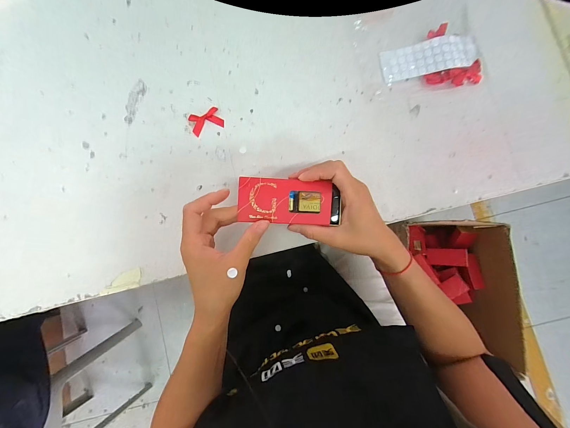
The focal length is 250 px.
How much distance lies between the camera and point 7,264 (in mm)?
346

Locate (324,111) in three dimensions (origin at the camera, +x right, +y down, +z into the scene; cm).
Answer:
(5.6, -14.5, 35.8)

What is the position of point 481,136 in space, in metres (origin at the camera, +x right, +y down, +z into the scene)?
(0.270, -0.106, 0.348)

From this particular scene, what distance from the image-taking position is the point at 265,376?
0.921ft

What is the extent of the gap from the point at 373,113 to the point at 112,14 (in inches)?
16.46

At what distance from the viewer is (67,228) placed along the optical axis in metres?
0.346

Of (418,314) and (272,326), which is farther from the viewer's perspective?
(272,326)

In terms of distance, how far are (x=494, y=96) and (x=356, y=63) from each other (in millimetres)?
197

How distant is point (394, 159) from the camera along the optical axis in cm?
34.8

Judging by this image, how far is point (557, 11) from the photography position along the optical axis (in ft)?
1.195

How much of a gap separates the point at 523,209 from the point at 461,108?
3.497 ft

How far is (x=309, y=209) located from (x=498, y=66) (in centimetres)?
34.8

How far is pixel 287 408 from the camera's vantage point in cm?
23.2

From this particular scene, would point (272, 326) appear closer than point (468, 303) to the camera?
Yes

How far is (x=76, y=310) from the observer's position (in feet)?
3.539

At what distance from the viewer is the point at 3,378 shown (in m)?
0.514

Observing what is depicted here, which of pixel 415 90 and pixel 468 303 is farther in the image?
pixel 468 303

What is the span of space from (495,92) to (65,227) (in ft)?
2.038

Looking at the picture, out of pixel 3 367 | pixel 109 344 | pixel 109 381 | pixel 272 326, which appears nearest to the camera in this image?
pixel 272 326

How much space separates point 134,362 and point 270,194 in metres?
1.155

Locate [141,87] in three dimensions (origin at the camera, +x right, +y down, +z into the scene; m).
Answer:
(-0.207, -0.183, 0.367)

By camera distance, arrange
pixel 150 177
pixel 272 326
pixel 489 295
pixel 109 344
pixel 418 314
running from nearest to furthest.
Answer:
1. pixel 418 314
2. pixel 150 177
3. pixel 272 326
4. pixel 489 295
5. pixel 109 344

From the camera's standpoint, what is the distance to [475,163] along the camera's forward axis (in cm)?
34.6
